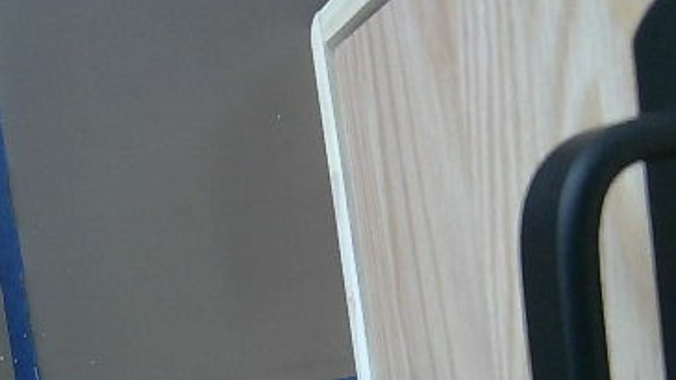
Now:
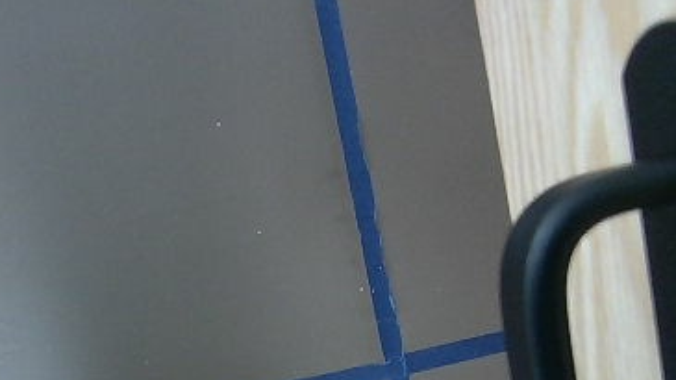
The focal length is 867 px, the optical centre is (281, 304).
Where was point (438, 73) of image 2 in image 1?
[99, 129]
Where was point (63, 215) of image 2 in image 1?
out of view
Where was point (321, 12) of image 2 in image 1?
out of view
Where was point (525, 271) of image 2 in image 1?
moved
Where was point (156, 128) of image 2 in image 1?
out of view
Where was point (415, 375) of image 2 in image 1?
out of view
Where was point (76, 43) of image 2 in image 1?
out of view
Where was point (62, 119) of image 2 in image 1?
out of view
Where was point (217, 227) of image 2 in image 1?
out of view
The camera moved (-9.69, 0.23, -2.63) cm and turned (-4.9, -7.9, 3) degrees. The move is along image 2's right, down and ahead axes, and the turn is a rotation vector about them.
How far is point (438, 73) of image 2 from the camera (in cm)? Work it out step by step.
Same point in image 1: (99, 129)
Lens distortion: small
Without the rotation = (99, 129) rotated by (4.9, 7.9, -3) degrees = (208, 61)
Parallax in x = 208 - 438 = -230 px
Pixels from centre = 208 - 281 = -73 px
Depth = (focal length × move right - pixels from centre × move ahead) / parallax = (867 × (-9.69) - (-73) × (-2.63)) / (-230) = (-8401.23 - 191.99) / (-230) = -8593.22 / (-230) = 37.4 cm
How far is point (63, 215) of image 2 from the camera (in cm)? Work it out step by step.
Same point in image 1: out of view, so can't triangulate
Depth by eye ≈ 36.7 cm
